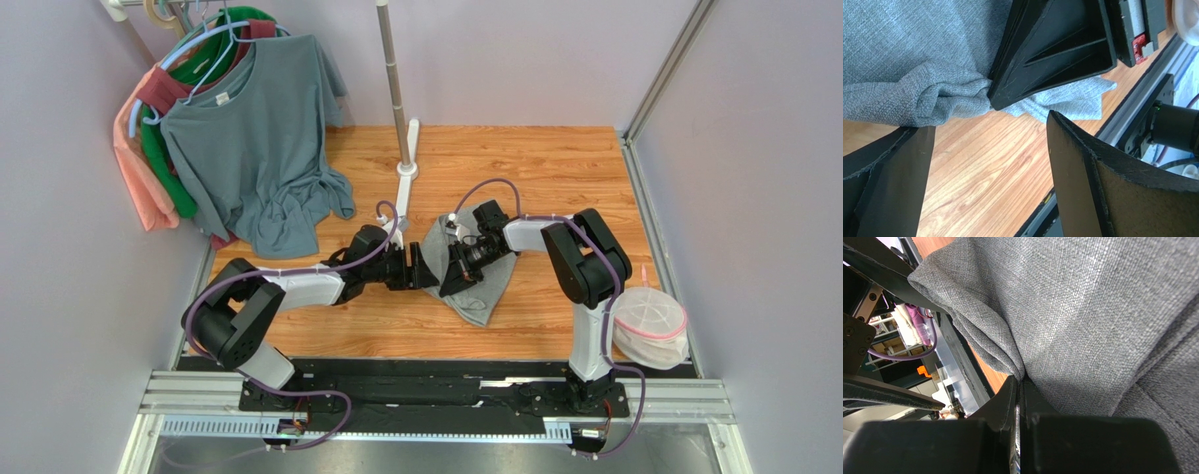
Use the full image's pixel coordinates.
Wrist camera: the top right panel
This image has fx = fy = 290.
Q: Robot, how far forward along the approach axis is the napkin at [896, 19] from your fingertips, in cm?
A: It's 3.8 cm.
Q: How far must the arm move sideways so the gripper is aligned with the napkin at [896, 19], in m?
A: That's 0.048 m to the left.
